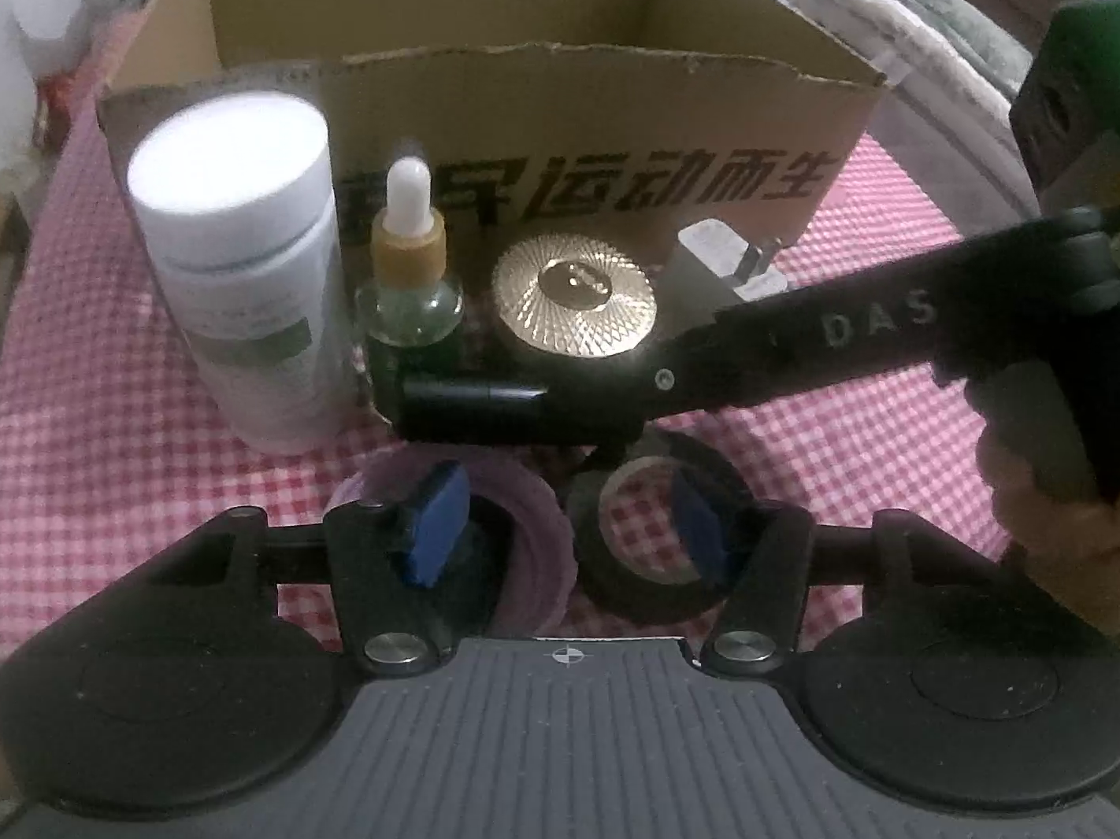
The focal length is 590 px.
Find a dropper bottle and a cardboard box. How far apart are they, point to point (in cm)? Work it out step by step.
Dropper bottle: at (409, 308), depth ≈ 15.5 cm
Cardboard box: at (597, 80), depth ≈ 17.3 cm
Gap in the image plane ≈ 8.9 cm
Depth gap = 17.3 - 15.5 = 1.8 cm
Straight-line distance = √(gap in the image plane² + depth gap²) = √(8.9² + 1.8²) = 9.1 cm
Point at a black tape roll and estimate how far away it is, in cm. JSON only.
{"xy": [628, 592], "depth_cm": 16.3}
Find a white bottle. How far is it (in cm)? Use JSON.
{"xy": [229, 183], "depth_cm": 10.8}
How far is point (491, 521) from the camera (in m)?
0.16
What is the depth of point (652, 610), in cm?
16.1
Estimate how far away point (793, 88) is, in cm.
20.4
